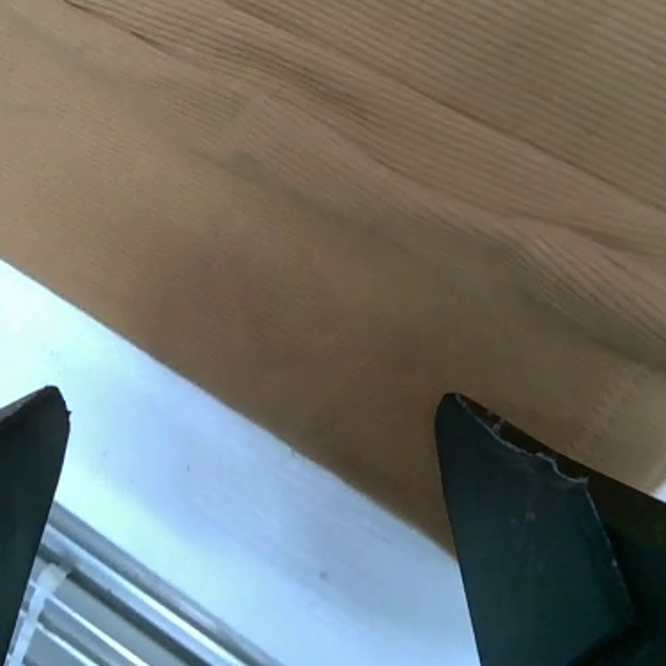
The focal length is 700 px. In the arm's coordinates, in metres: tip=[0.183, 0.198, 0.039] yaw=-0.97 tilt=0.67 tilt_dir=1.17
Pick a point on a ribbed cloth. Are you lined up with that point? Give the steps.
Ribbed cloth: at (367, 154)
Going straight down, the gripper lands at: (295, 366)
Offset right in the image ~ 0.018 m
Offset up in the image ~ 0.052 m
Image right, in the arm's axes = (cos(yaw), sin(yaw)) = (cos(-0.97), sin(-0.97)) = (0.565, -0.825)
Image up, in the arm's axes = (-sin(yaw), cos(yaw)) = (0.825, 0.565)
Move = offset right * image right + offset up * image up = 0.018 * (0.565, -0.825) + 0.052 * (0.825, 0.565) = (0.053, 0.015) m
New position = tip + move = (0.183, 0.198) + (0.053, 0.015) = (0.236, 0.213) m
Length of the move = sqrt(0.053**2 + 0.015**2) = 0.055 m
Lined up (within 0.02 m)? 0.055 >= 0.02, so no
